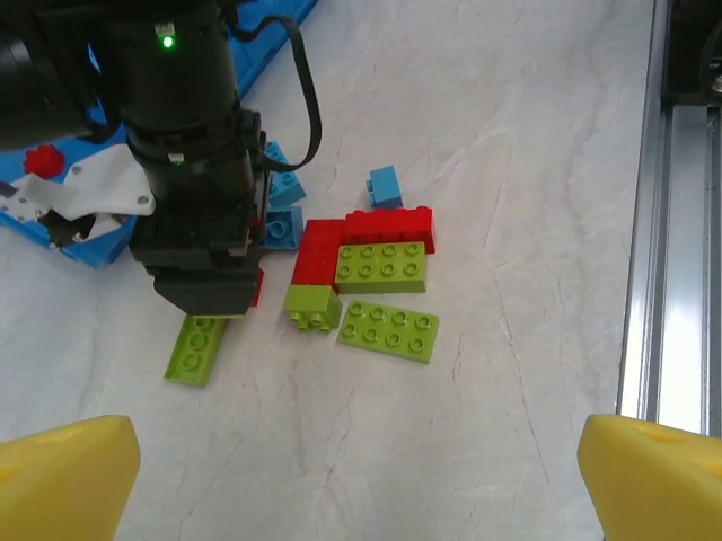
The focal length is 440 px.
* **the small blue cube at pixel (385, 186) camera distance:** 33.3 centimetres
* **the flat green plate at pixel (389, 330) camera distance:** 30.0 centimetres
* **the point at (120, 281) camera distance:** 39.8 centimetres
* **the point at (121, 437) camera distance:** 8.8 centimetres
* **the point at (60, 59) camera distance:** 16.4 centimetres
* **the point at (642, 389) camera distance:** 25.3 centimetres
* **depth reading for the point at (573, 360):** 26.9 centimetres
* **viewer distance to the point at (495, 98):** 39.2 centimetres
